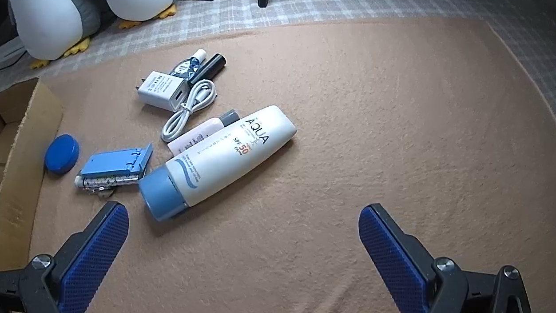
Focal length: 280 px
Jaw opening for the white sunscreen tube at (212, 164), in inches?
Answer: It's about 1.7 in across.
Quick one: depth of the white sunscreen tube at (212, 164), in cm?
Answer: Roughly 21.9 cm.
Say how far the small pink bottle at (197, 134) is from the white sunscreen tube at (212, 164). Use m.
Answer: The distance is about 0.042 m.
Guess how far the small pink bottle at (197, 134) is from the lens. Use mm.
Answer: Estimated at 249 mm.
